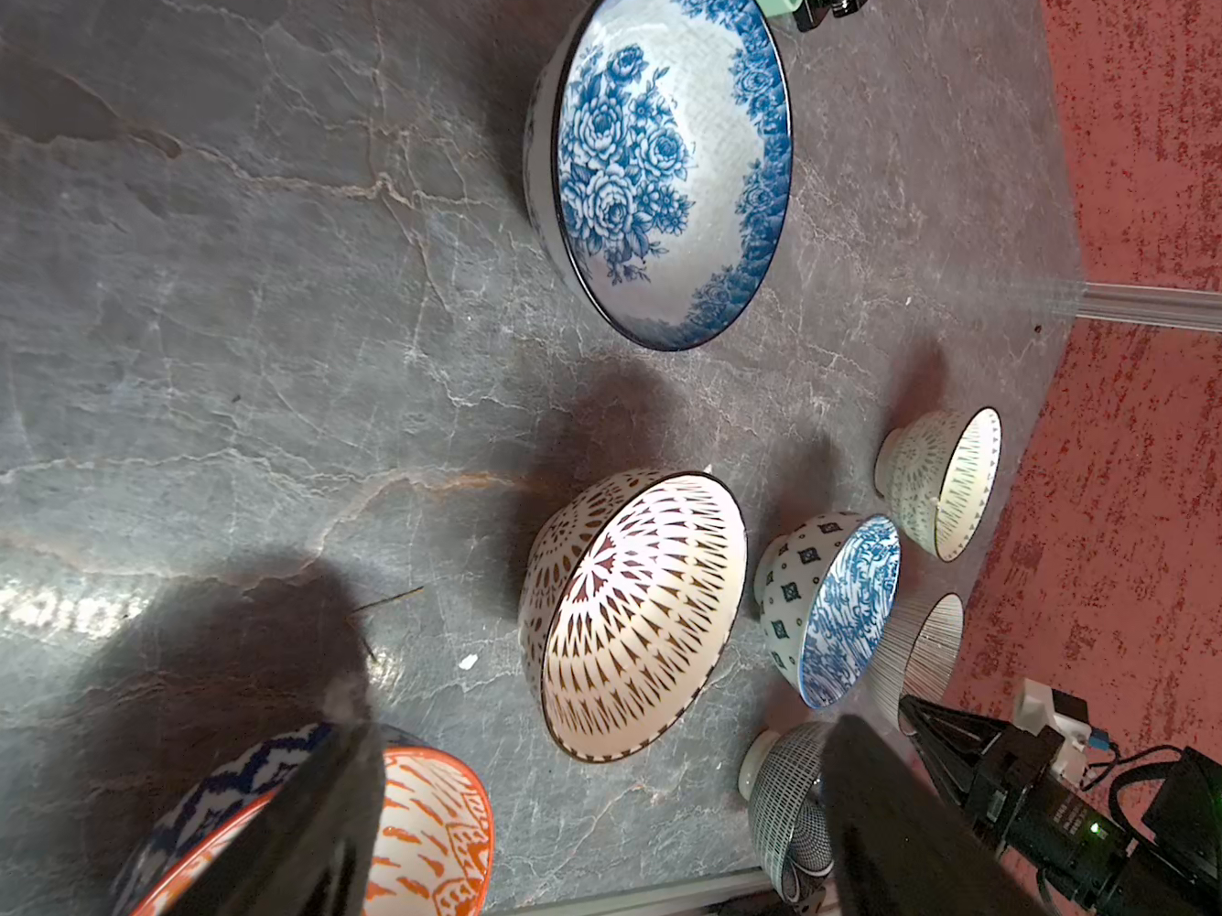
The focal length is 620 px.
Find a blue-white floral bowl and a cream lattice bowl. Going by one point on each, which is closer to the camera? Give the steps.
Blue-white floral bowl: at (657, 119), depth ≈ 25.0 cm
Cream lattice bowl: at (639, 554), depth ≈ 29.3 cm
Compare the depths: 25.0 < 29.3
Closer to the camera: blue-white floral bowl
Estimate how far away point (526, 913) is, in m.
0.322
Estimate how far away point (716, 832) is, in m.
0.445
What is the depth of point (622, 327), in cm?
20.7
